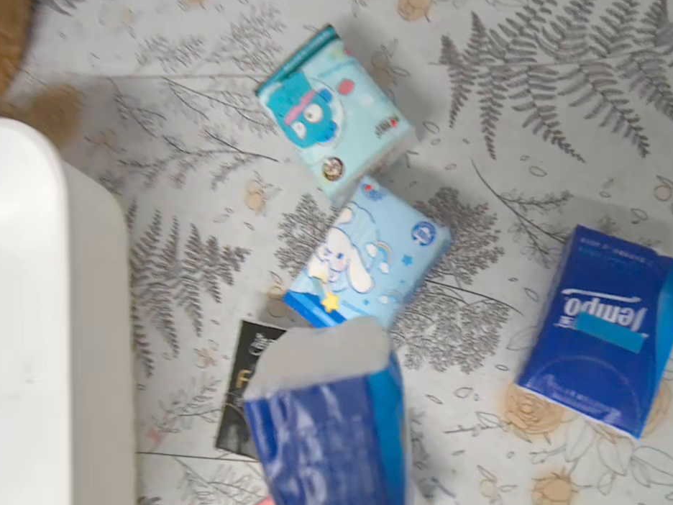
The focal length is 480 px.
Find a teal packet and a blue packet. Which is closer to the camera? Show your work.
Teal packet: pixel (323, 98), depth ≈ 24.5 cm
Blue packet: pixel (620, 296), depth ≈ 20.6 cm
Compare the depths: 20.6 < 24.5
Closer to the camera: blue packet
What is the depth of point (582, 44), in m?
0.251
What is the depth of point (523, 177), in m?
0.250
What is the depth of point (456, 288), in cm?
25.1
